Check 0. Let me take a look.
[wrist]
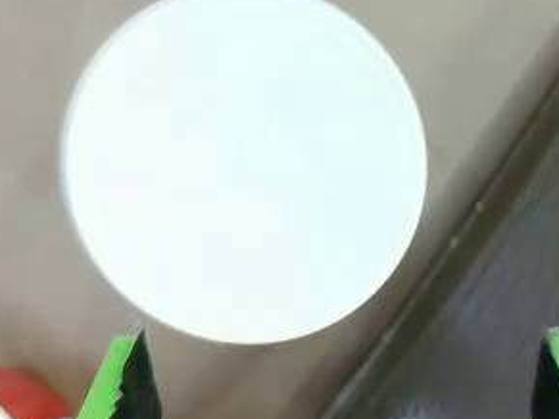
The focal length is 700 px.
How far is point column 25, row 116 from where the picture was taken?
Around 25.9 cm
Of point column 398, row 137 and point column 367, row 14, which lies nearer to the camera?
Point column 398, row 137
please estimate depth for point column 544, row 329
Around 25.9 cm
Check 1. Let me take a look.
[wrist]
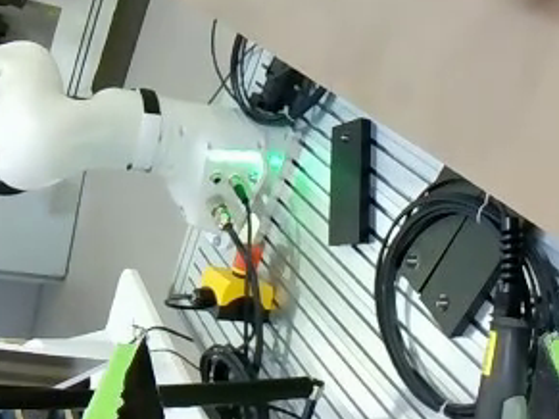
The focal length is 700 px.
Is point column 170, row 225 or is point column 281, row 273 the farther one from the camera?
Point column 170, row 225
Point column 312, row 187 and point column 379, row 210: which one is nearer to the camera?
Point column 379, row 210
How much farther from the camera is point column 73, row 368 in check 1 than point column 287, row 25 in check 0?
75.7 cm
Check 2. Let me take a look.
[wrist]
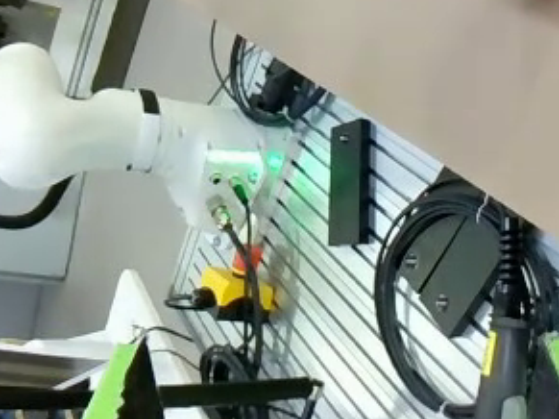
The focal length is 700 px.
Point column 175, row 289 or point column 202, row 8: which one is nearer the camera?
Point column 202, row 8
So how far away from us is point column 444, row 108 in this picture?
Around 51.0 cm
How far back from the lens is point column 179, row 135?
Around 94.8 cm
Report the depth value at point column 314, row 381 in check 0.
Around 25.6 cm
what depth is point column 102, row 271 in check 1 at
Around 415.6 cm
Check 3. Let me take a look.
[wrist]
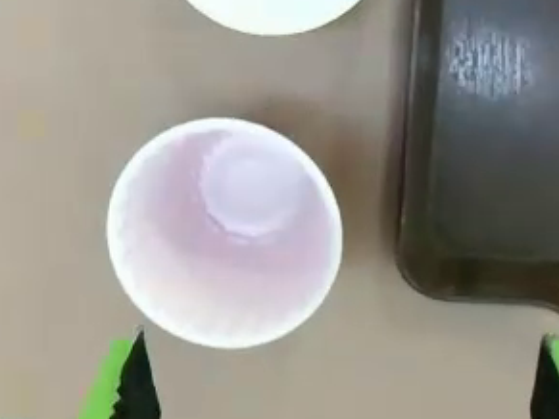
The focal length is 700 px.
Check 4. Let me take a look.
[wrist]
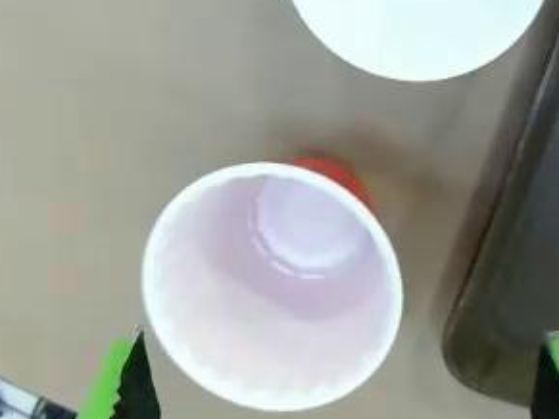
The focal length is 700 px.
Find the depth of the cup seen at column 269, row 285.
Around 34.3 cm
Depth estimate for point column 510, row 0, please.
Around 26.4 cm
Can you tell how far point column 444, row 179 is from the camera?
Around 33.8 cm
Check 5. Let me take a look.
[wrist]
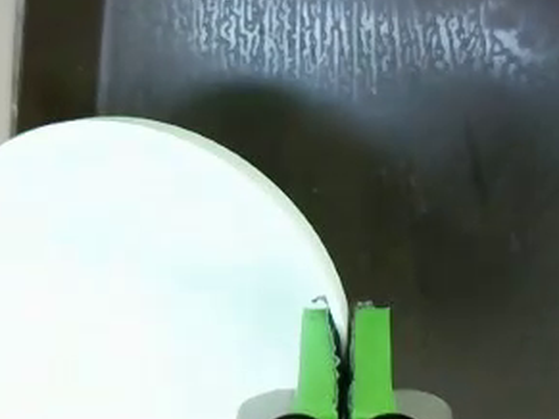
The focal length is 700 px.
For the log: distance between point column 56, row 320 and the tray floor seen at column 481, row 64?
Around 14.2 cm
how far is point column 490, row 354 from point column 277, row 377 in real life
Around 9.4 cm
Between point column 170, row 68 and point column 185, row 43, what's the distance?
Around 1.0 cm
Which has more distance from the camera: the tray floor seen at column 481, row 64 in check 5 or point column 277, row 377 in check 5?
The tray floor seen at column 481, row 64 in check 5
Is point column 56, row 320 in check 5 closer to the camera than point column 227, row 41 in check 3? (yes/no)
Yes
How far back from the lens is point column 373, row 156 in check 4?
Around 34.2 cm
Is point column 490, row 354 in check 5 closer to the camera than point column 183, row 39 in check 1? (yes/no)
Yes
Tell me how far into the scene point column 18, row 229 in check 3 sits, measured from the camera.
Around 40.7 cm
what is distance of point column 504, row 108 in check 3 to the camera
Around 36.3 cm
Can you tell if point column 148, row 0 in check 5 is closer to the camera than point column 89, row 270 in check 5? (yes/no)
No
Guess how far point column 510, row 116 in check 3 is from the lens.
Around 36.4 cm
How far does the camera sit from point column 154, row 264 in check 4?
Around 26.2 cm
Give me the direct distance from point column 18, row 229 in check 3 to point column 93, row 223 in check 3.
Around 5.0 cm
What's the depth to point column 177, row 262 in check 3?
Around 32.8 cm
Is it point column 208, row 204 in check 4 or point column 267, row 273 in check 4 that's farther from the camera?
Point column 267, row 273 in check 4
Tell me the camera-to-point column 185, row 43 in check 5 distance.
Around 21.5 cm
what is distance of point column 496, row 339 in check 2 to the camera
Around 56.4 cm
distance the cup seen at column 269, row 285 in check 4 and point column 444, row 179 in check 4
Around 10.1 cm
